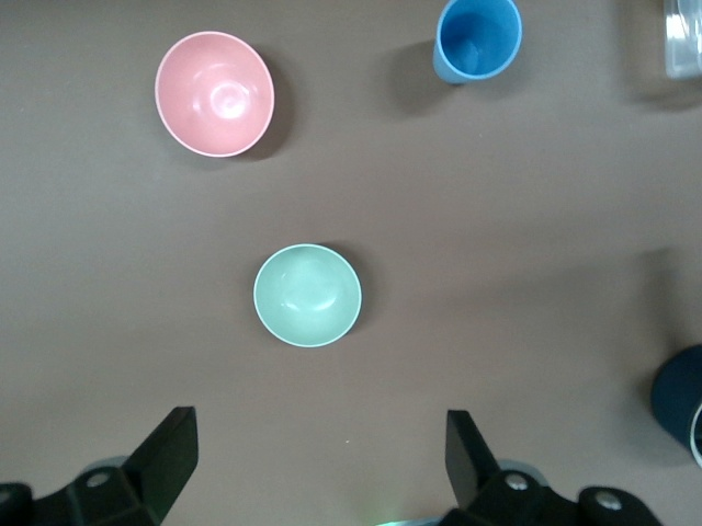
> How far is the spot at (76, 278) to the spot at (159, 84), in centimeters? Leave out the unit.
30.0
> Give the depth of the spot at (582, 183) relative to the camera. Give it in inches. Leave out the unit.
21.7
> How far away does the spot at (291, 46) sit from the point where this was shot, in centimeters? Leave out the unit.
51.7
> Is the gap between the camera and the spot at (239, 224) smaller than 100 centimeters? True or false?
True
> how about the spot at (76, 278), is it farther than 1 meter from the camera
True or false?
False
